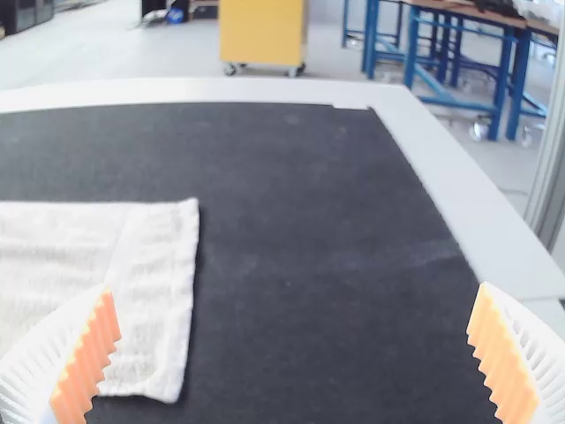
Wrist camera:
### Out of the spot at 456,64 and the towel at pixel 142,292, which is closer in? (Use 'None' if it's out of view.)
the towel at pixel 142,292

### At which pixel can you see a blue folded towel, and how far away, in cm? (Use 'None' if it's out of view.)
None

### Looking at this photo, what's the depth of the spot at 333,71?
415 cm

